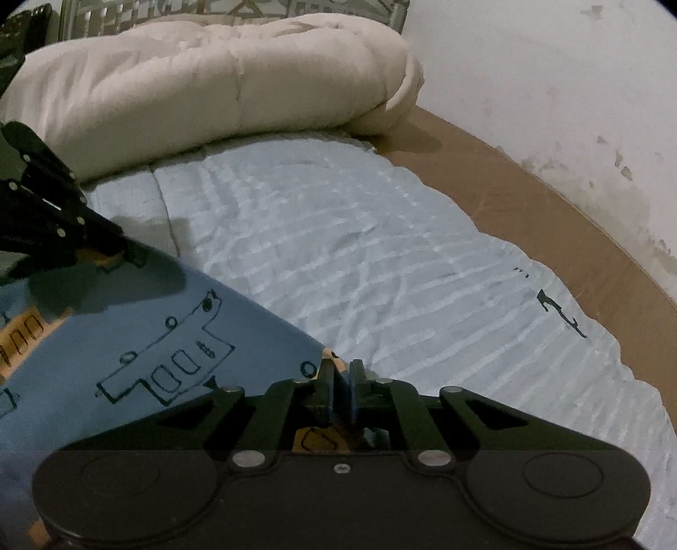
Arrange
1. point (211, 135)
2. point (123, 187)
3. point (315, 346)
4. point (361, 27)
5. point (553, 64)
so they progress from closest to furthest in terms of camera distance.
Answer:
point (315, 346), point (123, 187), point (211, 135), point (361, 27), point (553, 64)

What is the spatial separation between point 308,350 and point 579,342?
24.5 cm

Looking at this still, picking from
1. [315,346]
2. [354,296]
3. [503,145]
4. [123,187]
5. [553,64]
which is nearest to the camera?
[315,346]

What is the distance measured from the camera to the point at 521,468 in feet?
0.15

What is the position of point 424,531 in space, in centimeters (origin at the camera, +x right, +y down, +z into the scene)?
(1.2, 3.5, 3.5)

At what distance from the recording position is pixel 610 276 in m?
0.49

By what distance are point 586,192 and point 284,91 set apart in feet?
3.10

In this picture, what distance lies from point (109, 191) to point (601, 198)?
1178mm

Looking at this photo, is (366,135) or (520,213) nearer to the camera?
(520,213)

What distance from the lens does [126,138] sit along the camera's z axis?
0.894 feet

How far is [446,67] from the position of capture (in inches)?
41.03

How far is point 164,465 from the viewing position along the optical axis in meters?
0.05

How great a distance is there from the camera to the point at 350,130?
1.931 feet

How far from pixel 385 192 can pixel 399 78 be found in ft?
1.15

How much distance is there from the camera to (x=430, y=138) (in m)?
0.82

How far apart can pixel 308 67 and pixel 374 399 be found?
1.549ft

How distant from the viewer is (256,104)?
1.201ft

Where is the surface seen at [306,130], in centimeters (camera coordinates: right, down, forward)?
(-6.2, -27.9, 49.6)

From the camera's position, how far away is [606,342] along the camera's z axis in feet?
0.84

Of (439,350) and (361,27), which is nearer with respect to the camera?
(439,350)

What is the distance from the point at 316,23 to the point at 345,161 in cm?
40.2

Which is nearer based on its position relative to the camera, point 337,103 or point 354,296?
point 354,296

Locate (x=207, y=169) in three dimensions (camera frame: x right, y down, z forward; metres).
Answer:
(-0.158, -0.143, 0.328)
